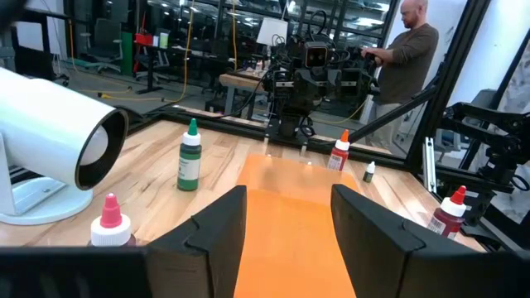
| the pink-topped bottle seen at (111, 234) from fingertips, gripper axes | Left: 12.8 centimeters / down: 7.2 centimeters / forward: 7.1 centimeters. |
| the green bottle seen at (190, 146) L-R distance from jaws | Left: 13.1 centimeters. |
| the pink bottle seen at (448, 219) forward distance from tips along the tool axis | 21.8 centimeters. |
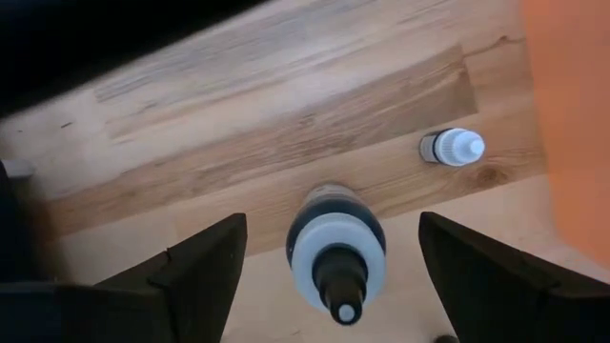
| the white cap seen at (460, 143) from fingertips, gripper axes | Right: 5.8 centimeters / up: 2.2 centimeters / forward: 3.6 centimeters. |
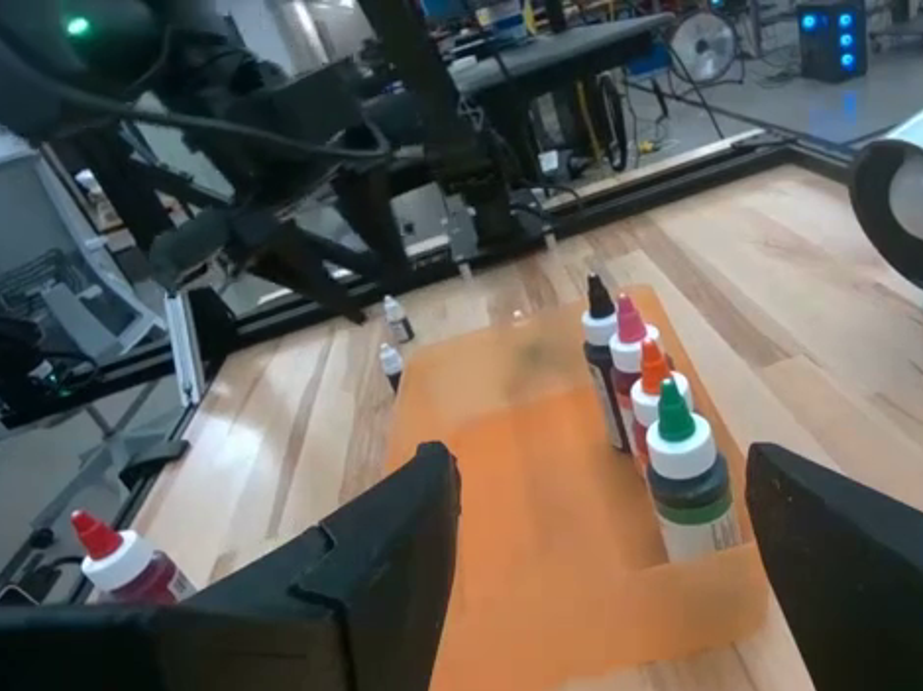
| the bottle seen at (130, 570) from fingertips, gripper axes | Left: 21.4 centimeters / down: 15.1 centimeters / forward: 15.8 centimeters. |
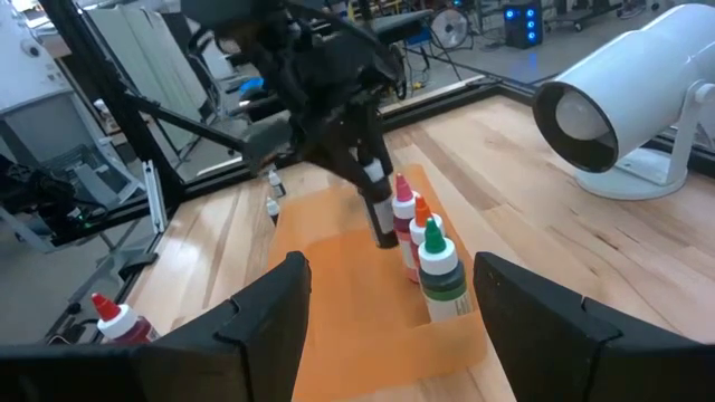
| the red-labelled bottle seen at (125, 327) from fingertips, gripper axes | Left: 21.3 centimeters / down: 15.4 centimeters / forward: 15.8 centimeters. |
